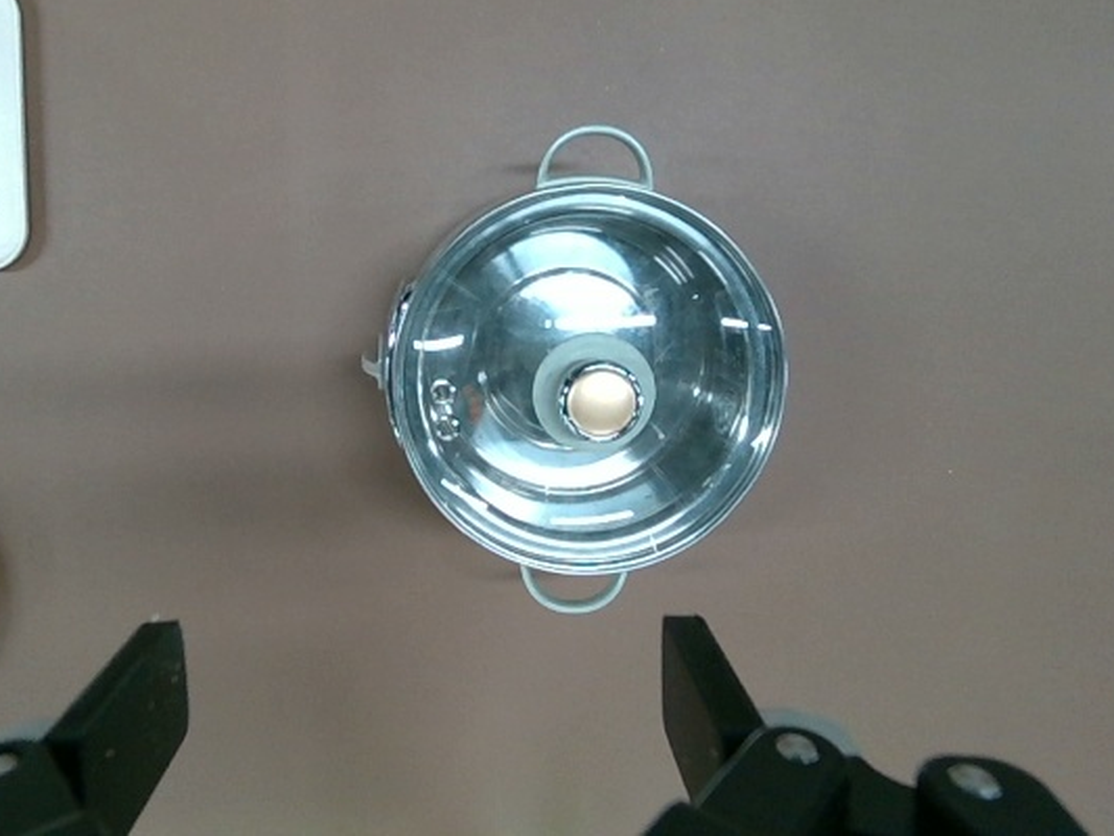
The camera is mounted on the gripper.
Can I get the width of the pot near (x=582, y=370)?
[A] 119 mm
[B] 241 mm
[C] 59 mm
[B]

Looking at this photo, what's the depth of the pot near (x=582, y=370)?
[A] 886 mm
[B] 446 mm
[B]

